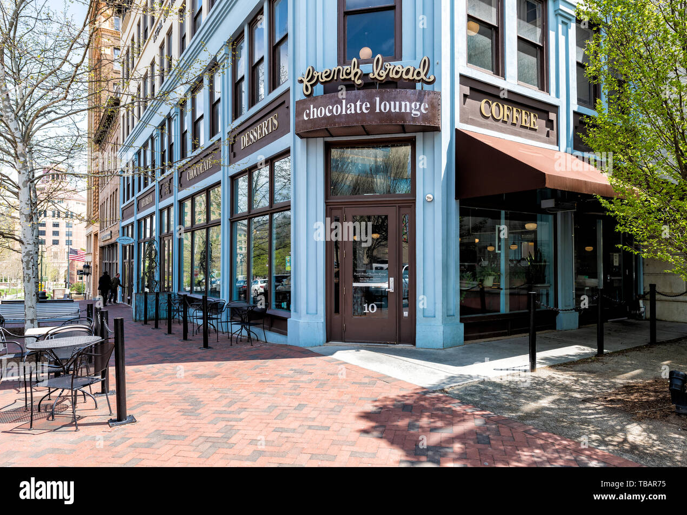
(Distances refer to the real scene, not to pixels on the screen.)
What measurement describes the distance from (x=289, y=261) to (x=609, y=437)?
6756 mm

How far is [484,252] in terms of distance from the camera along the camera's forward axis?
9334 mm

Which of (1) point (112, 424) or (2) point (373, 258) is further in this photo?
(2) point (373, 258)

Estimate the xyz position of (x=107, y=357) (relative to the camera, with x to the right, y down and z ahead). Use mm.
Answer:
(-2763, 1169, 5182)

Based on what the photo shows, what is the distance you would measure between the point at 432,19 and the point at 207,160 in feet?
20.3

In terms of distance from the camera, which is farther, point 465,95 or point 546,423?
point 465,95

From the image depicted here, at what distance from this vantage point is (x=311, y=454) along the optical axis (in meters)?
3.85

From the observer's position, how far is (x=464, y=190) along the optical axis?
329 inches

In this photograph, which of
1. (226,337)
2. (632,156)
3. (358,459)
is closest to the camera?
(358,459)

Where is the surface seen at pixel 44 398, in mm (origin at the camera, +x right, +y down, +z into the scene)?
(-3793, 1793, 5613)

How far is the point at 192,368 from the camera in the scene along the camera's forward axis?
23.9ft

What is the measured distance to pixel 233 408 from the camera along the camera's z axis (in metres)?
5.13

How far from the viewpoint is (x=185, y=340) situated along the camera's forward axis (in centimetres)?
1040

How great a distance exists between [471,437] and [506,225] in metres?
6.48

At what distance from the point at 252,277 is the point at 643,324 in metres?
10.2

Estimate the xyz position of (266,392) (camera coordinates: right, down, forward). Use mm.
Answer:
(-998, 1753, 5732)

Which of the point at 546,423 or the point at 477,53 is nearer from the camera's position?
the point at 546,423

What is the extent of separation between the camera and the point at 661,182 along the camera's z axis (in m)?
5.50

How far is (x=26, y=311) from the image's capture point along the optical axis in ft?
24.4

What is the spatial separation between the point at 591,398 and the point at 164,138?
760 inches

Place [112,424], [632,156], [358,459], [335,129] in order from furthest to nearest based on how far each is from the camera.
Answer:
1. [335,129]
2. [632,156]
3. [112,424]
4. [358,459]

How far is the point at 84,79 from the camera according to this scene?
829 cm
